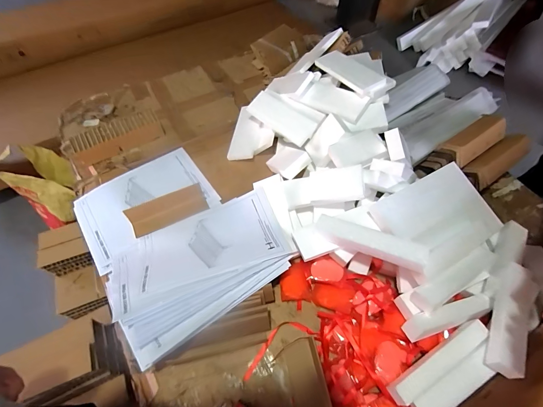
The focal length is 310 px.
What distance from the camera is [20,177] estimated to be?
36.34 inches

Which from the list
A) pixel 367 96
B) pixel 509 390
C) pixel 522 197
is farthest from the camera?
pixel 522 197

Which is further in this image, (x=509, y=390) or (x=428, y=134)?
(x=428, y=134)

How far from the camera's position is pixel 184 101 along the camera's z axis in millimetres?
994

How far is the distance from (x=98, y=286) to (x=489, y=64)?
2.685m

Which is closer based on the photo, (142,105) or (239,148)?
(239,148)

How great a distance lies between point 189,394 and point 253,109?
0.682 meters

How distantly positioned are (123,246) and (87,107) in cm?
56.4

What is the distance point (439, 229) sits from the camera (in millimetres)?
604

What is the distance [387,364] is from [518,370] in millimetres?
188

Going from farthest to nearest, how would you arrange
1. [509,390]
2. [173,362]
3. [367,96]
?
[367,96] > [173,362] > [509,390]

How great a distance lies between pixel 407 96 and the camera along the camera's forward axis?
0.851 m

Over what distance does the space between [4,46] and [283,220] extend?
226.0 cm

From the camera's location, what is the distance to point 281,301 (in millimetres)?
627

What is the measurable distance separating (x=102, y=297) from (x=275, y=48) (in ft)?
3.310

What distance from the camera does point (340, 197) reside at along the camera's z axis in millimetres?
636

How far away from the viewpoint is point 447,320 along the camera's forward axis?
51.4 centimetres

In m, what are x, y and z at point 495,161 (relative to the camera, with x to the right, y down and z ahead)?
(0.509, -0.096, 0.693)

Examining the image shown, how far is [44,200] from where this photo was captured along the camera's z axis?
999mm

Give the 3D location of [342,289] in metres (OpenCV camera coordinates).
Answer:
(0.143, 0.173, 0.613)

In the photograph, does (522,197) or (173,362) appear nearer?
(173,362)

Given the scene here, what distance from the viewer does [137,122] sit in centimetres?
86.3

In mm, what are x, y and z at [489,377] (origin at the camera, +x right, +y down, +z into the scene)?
(350, 279, 489)
